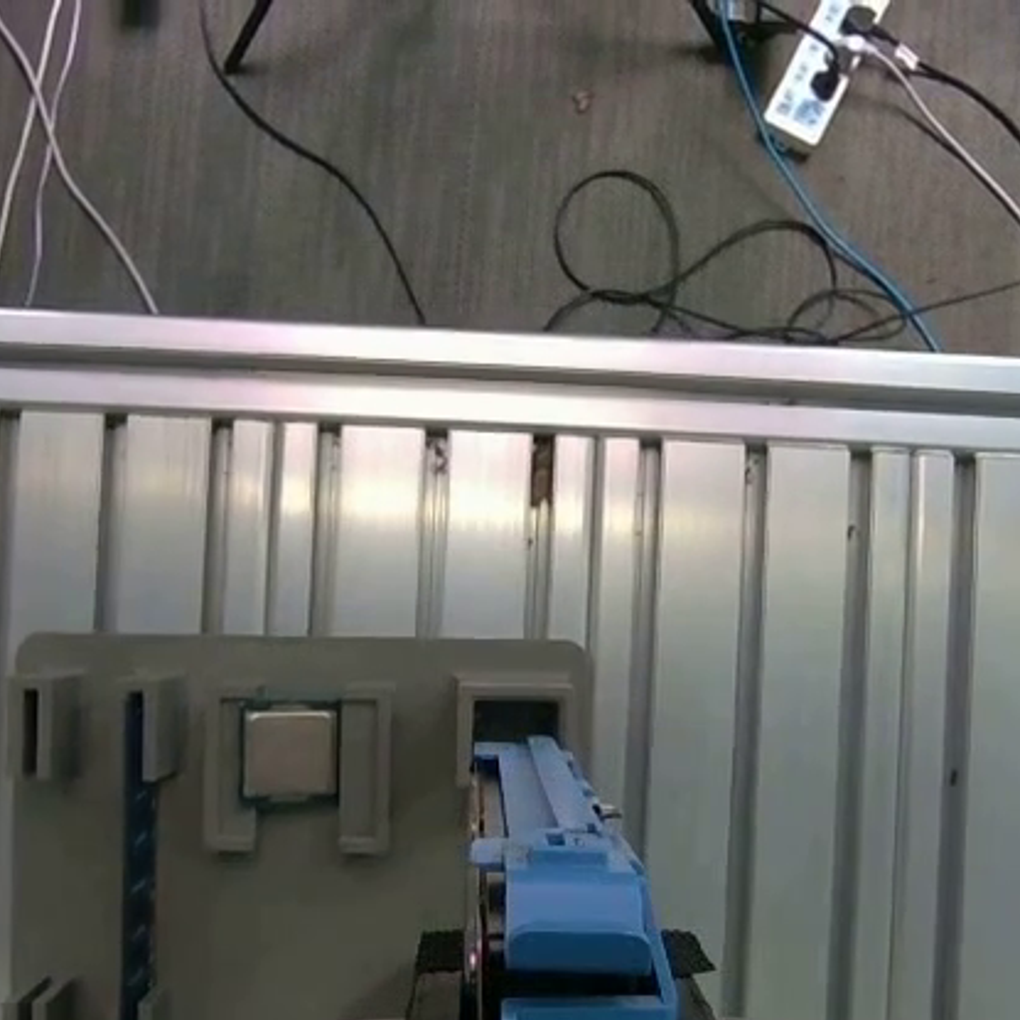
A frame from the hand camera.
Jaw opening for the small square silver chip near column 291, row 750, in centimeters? approx. 3.1 cm
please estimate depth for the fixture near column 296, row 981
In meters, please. approx. 0.350 m
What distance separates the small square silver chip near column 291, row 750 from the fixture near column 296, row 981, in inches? approx. 3.3 in
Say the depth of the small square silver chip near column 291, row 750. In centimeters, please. approx. 34.3 cm
